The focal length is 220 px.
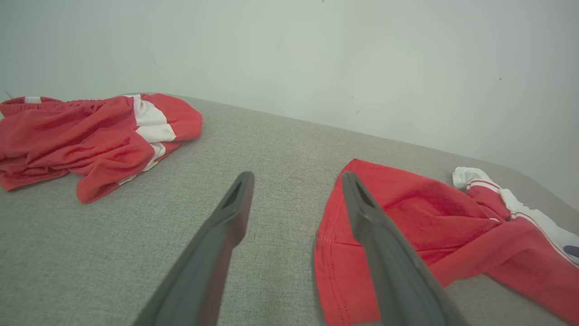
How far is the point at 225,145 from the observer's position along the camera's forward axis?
0.32 metres

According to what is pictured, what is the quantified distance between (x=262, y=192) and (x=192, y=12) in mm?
524

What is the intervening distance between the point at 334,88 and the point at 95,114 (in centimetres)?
53.9

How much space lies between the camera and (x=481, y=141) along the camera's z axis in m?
0.73

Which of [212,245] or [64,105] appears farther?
[64,105]

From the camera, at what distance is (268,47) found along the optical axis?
0.58 m

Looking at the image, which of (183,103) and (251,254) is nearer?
(251,254)

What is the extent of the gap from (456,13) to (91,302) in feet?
2.74

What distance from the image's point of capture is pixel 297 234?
0.724ft

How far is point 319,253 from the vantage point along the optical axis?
0.20 metres

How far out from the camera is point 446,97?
25.73 inches

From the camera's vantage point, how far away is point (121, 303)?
151 mm

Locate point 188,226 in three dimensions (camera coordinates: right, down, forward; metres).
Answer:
(-0.092, 0.065, 0.205)

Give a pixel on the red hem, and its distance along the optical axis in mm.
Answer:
(331, 266), 195 mm

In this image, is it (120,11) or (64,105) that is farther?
(120,11)

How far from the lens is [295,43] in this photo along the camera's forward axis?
574 millimetres

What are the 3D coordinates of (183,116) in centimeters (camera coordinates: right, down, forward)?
(-15.2, -5.7, 32.2)

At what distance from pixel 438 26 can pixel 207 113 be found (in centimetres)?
61.4
